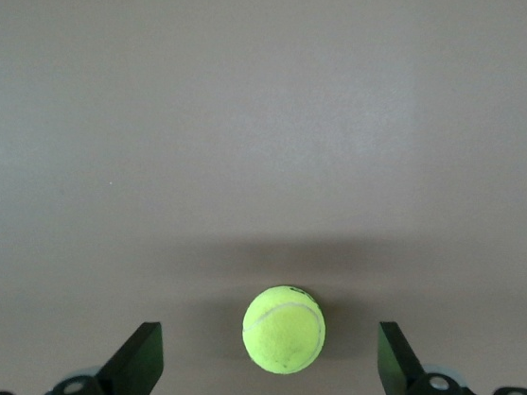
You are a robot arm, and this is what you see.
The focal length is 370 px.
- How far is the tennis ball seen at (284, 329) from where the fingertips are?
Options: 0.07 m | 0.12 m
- 0.12 m
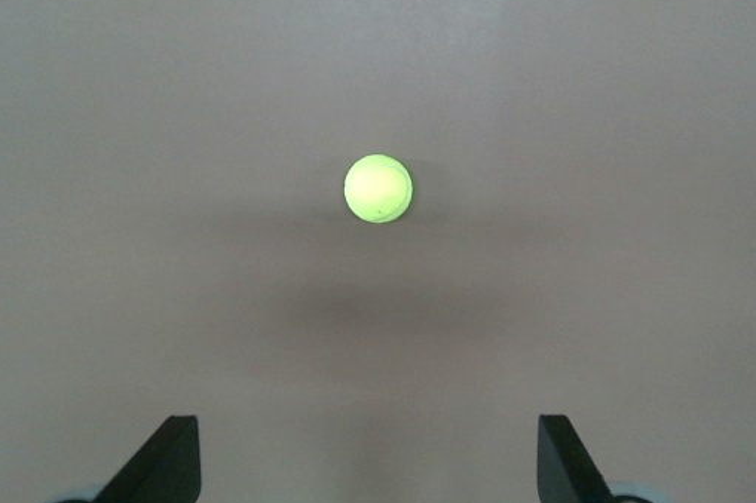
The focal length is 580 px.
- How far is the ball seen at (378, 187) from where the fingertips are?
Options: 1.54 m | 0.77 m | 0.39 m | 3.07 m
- 0.39 m
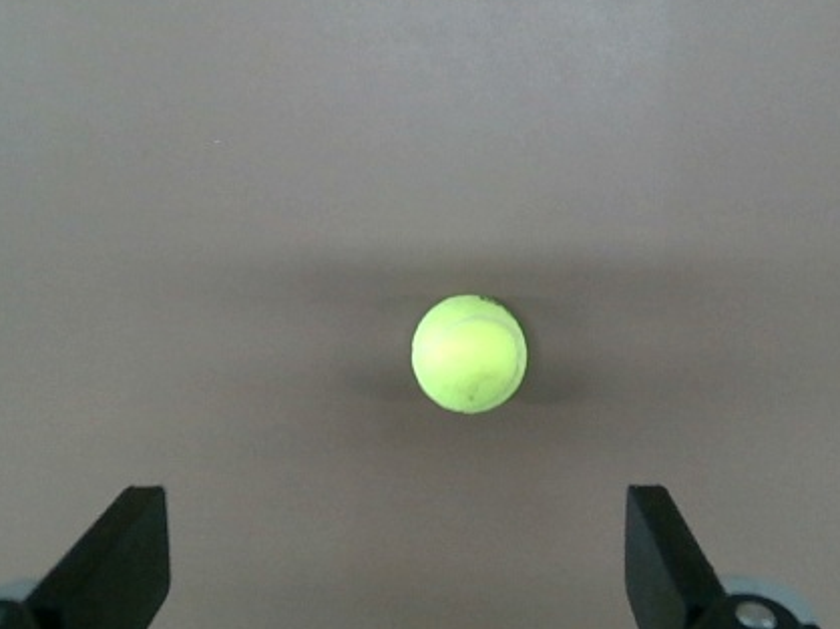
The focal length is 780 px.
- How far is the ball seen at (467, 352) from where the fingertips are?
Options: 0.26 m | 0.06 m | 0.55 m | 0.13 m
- 0.26 m
